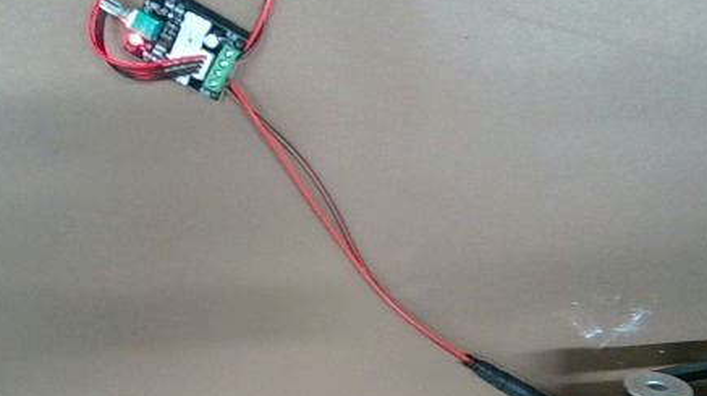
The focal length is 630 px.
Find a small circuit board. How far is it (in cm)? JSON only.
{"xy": [172, 26], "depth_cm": 28.2}
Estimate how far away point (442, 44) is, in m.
0.292
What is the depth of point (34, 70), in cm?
29.8
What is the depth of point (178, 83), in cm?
29.9
